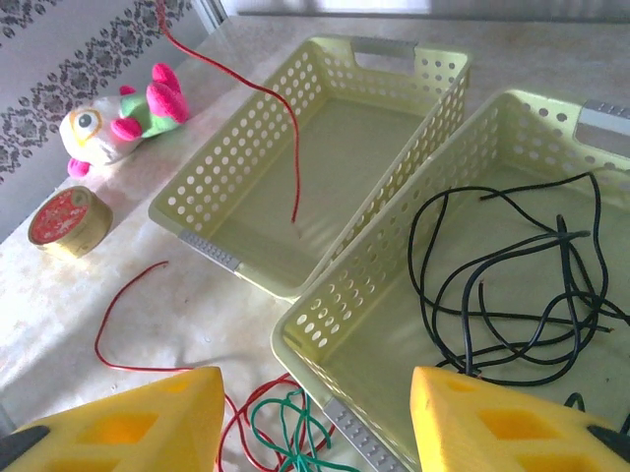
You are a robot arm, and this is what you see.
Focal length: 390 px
| distant one of point column 42, row 154, point column 157, row 331 | point column 42, row 154 |
| est. distance point column 157, row 331 to point column 598, row 406 (meters) | 0.383 |
| depth excess of point column 58, row 328 over point column 384, row 352 (meters) | 0.134 |
| point column 410, row 368 depth estimate (meters) | 0.302 |
